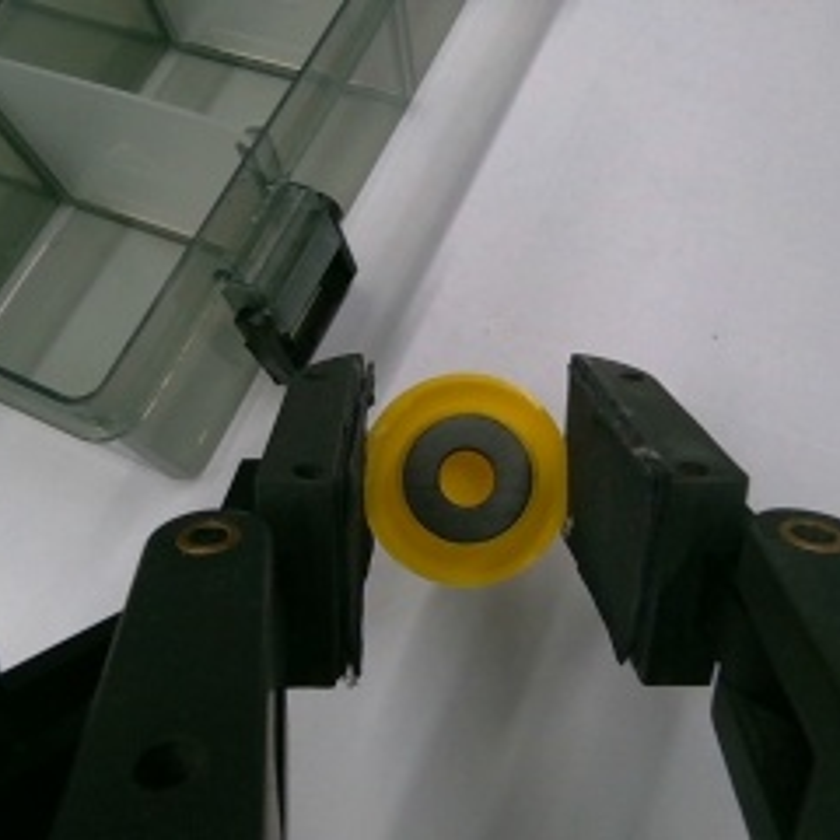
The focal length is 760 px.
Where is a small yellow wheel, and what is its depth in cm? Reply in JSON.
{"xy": [463, 467], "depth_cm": 9.5}
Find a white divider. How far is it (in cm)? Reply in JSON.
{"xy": [141, 159], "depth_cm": 13.8}
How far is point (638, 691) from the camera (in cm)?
12.2
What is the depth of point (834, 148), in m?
0.155
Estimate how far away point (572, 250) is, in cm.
15.3
